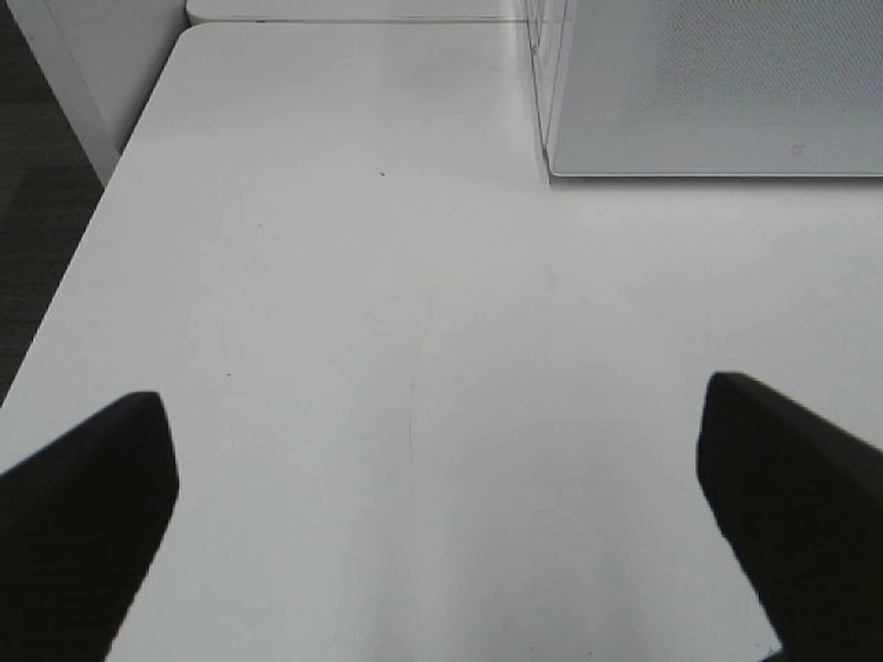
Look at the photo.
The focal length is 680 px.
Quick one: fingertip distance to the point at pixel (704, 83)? 41.8 centimetres
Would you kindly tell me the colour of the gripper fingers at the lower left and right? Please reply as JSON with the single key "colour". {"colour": "black"}
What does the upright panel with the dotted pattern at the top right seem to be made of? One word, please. Metal
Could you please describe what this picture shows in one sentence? A gripper's two black fingers reach in over a mostly bare, lightly marked white surface, with a grey panel with a finely dotted pattern standing at the top right and a dark area at the left edge.
